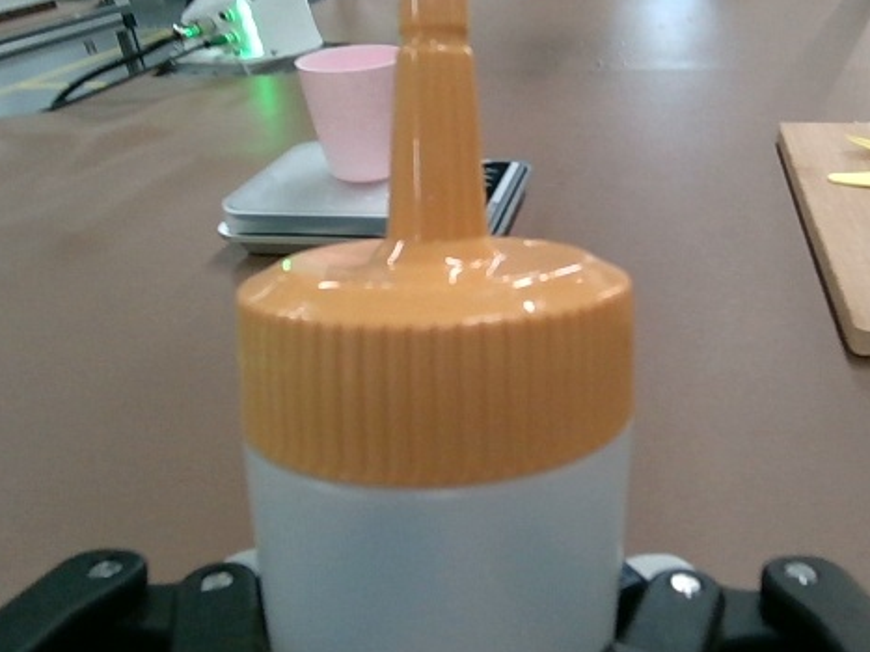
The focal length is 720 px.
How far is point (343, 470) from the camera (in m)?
0.078
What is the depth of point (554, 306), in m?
0.082
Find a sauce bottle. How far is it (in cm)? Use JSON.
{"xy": [436, 438], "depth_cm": 7.6}
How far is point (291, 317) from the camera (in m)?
0.081
